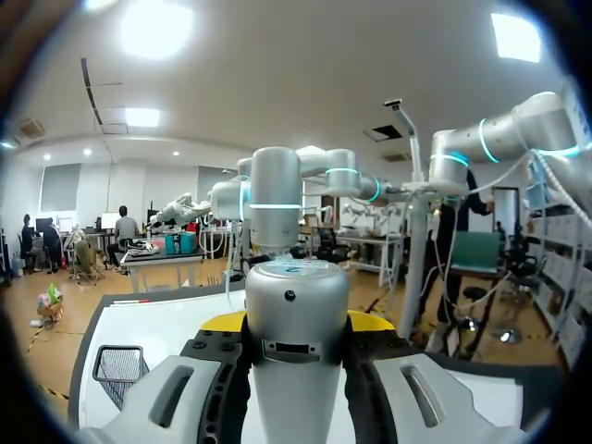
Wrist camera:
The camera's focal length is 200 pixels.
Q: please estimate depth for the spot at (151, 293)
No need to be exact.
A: 0.5 m
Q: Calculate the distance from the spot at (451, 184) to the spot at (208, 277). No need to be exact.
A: 3.4 m
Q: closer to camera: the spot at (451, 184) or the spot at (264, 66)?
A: the spot at (451, 184)
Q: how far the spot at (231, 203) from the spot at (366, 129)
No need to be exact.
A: 3.3 m
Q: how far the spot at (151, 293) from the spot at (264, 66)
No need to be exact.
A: 2.2 m
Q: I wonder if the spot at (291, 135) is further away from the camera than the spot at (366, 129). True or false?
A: true
